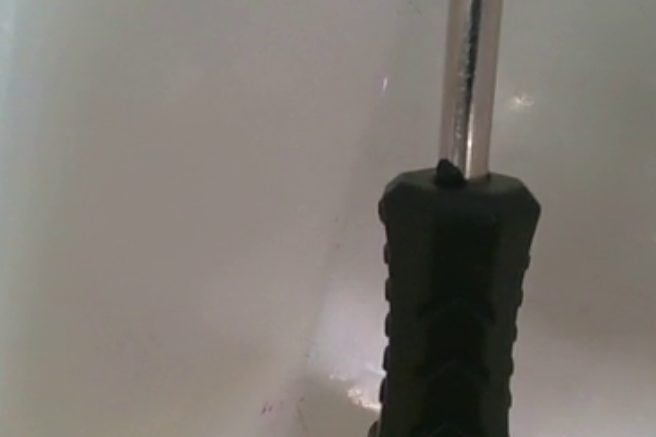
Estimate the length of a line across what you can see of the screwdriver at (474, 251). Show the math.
Actual size ≈ 1.4 cm
Edges: (386, 246), (527, 254)
Apparent size = sqrt((527 - 386)^2 + (254 - 246)^2) = 141 px
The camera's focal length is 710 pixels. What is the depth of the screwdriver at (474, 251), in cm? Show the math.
Depth = focal length * actual size / apparent size = 710 * 1.4 / 141 = 7.0 cm
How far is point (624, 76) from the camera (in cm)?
11.2
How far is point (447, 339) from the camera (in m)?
0.068
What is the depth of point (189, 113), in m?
0.133
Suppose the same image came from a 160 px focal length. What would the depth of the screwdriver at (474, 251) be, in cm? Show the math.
Depth = focal length * actual size / apparent size = 160 * 1.4 / 141 = 1.6 cm
